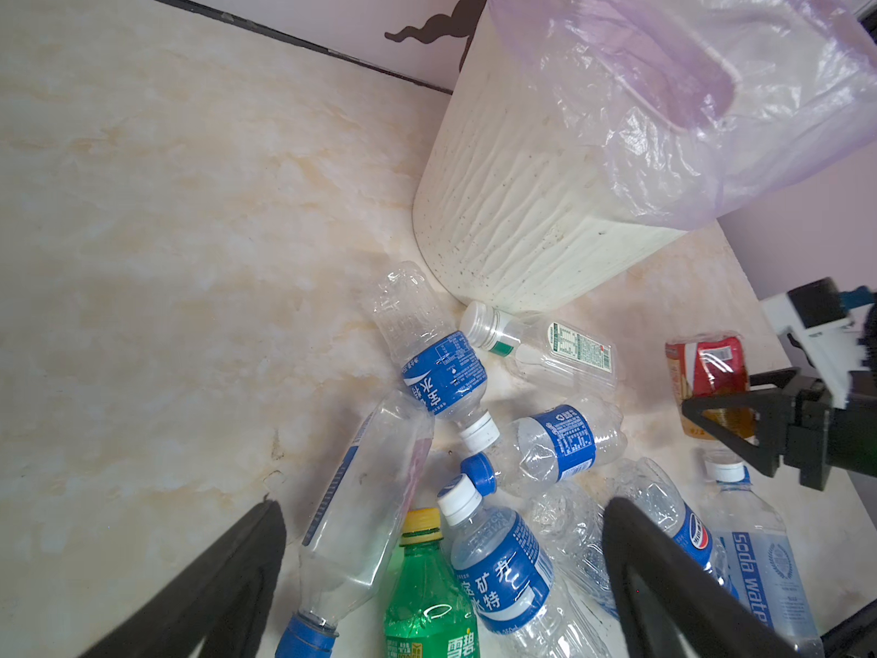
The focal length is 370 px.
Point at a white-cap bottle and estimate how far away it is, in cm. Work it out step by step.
Pixel: (552, 355)
Edges: (528, 380), (551, 317)
Size in the image = √((551 − 528)² + (380 − 317)²) = 67 px
Real size ≈ 6.4 cm
Distance = focal length × real size ÷ size in the image = 370 × 6.4 ÷ 67 = 35.3 cm
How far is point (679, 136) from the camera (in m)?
0.191
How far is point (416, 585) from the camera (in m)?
0.248
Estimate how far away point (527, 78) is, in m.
0.207
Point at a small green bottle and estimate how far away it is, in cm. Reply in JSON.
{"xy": [428, 622], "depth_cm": 23.2}
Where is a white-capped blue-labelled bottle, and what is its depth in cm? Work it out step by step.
Pixel: (443, 371)
Edges: (404, 380), (466, 339)
Size in the image = √((466 − 404)² + (380 − 339)²) = 74 px
Real size ≈ 6.1 cm
Distance = focal length × real size ÷ size in the image = 370 × 6.1 ÷ 74 = 30.5 cm
